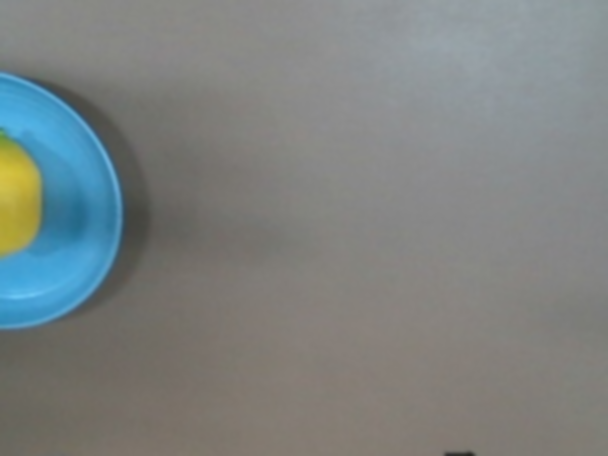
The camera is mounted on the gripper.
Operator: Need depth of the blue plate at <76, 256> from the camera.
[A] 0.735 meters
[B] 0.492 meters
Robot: B
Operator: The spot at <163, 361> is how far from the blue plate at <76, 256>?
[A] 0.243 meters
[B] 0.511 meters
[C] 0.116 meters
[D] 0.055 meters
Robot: C
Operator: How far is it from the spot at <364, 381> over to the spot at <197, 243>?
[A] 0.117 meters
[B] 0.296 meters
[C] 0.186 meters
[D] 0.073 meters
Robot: C
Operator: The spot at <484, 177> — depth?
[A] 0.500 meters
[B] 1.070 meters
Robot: A
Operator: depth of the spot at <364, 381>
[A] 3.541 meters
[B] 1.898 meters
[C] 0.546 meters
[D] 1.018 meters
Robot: C
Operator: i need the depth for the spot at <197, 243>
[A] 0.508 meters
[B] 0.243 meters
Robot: A
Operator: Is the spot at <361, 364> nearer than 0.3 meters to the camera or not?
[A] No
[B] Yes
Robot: A
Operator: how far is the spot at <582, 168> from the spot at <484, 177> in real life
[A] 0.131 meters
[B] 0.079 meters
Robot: B
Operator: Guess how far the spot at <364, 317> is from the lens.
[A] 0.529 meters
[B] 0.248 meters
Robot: A
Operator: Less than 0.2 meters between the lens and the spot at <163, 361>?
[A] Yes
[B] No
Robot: B
